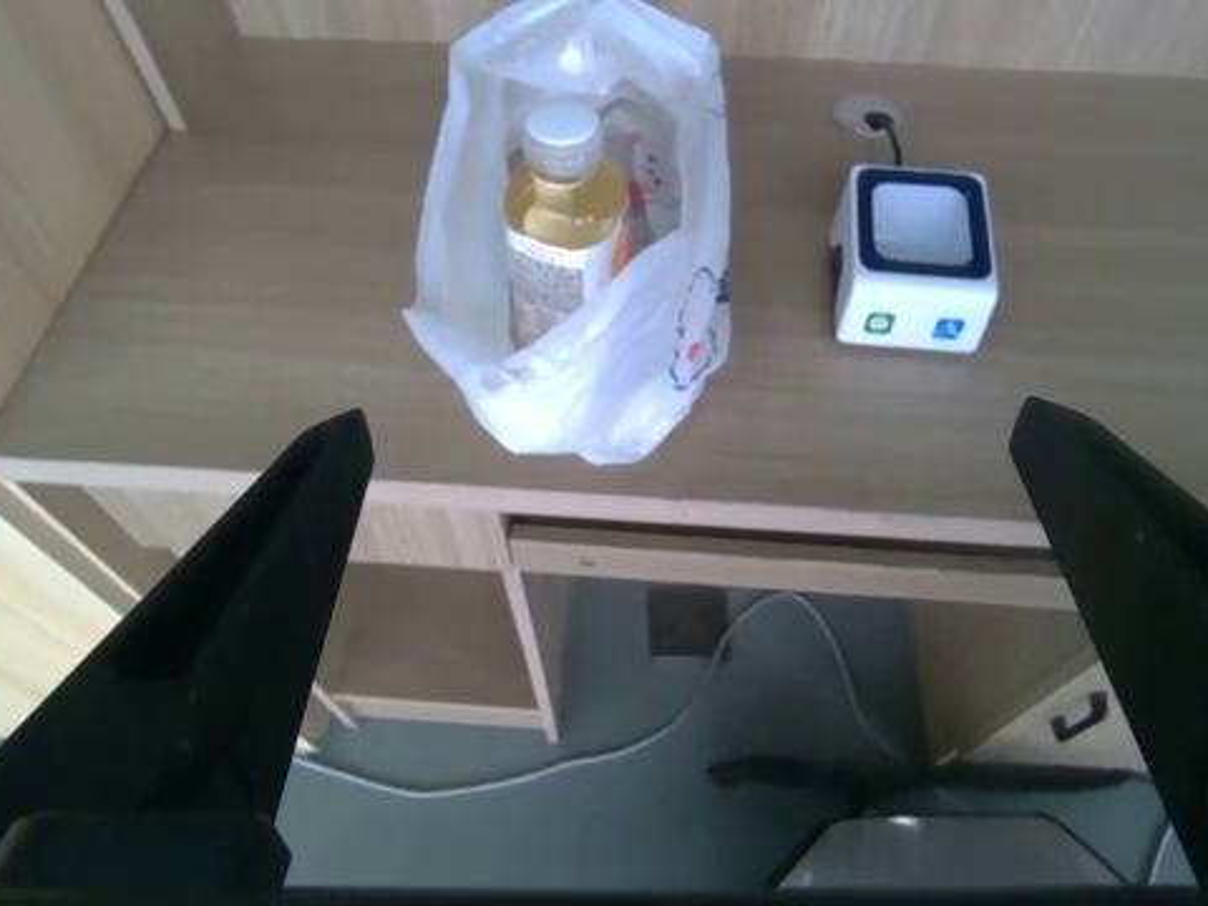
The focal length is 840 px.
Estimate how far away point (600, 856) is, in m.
1.038
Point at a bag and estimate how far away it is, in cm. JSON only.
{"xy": [587, 393], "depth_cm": 42.0}
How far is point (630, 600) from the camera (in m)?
1.218
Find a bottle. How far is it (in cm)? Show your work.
Pixel: (570, 184)
Endpoints: (507, 223), (622, 223)
Size in the image = 622 − 507 = 115 px
Real size ≈ 6.1 cm
Depth = focal length × real size ÷ size in the image = 840 × 6.1 ÷ 115 = 44.6 cm
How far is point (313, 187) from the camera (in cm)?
65.5
